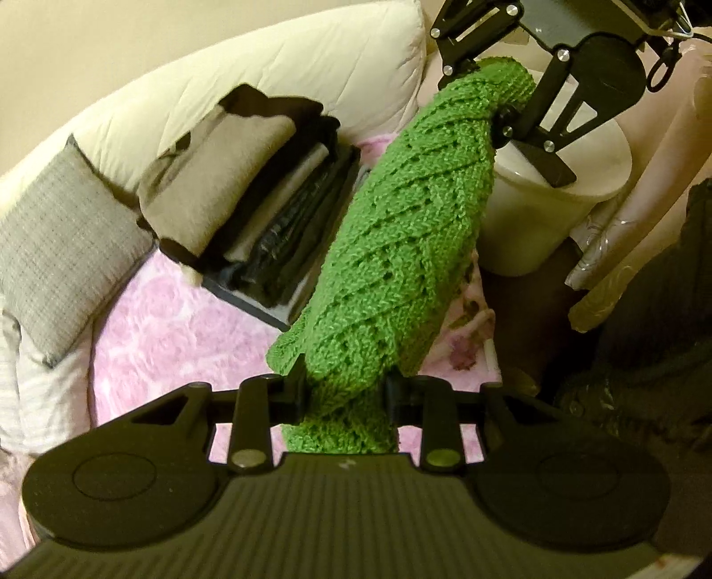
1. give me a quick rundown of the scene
A green knitted item is stretched between a black gripper in the foreground and another black gripper at the top right. Behind it are a stack of folded dark and brown clothes, some cushions and a pink floral cover. A pale round container stands on the right.
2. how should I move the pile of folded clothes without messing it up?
Support the whole stack from underneath and keep it level so the folds stay in place.
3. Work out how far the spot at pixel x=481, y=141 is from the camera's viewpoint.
13 cm.
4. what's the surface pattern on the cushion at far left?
It has a fine woven texture in a greyish tone.
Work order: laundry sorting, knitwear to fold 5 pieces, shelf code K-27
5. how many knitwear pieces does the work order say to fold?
The work order says to fold 5 pieces.
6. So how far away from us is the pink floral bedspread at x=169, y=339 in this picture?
60 cm.
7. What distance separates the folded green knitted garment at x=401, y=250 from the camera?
12 cm.
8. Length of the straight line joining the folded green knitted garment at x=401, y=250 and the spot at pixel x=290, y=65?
64 cm.
